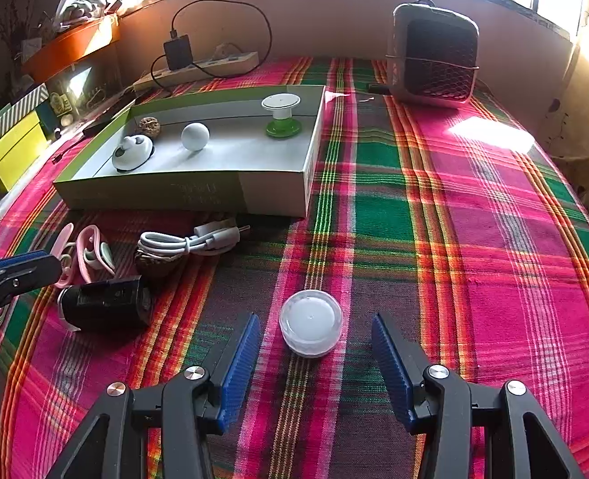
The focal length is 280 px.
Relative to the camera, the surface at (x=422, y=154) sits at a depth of 22 centimeters.
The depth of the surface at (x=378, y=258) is 15 centimeters.
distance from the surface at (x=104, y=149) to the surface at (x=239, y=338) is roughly 28 centimeters
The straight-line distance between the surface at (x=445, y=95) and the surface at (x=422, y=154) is 13 centimeters.
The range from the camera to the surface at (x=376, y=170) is 20 centimeters.
